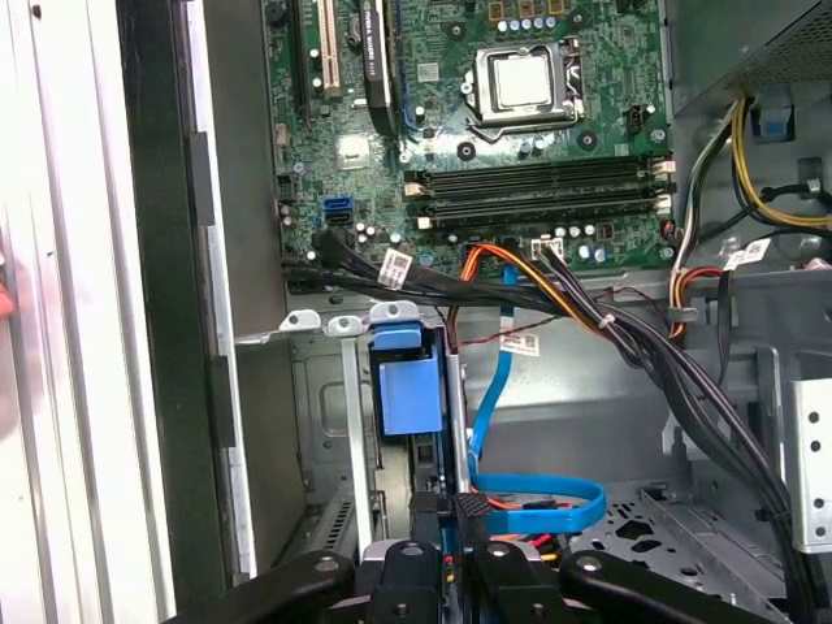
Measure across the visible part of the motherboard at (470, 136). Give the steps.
Physical size ≈ 24.5 cm
Endpoints: (273, 136), (668, 136)
Size in pixels = 668 − 273 = 395 px
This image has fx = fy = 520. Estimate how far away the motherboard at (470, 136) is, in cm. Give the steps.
Depth = focal length × physical size / size in pixels = 520 × 24.5 / 395 = 32.3 cm
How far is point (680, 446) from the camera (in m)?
0.284
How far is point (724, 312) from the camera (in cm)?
25.5
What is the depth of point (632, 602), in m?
0.098
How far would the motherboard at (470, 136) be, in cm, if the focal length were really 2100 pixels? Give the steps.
Depth = focal length × physical size / size in pixels = 2100 × 24.5 / 395 = 130.3 cm
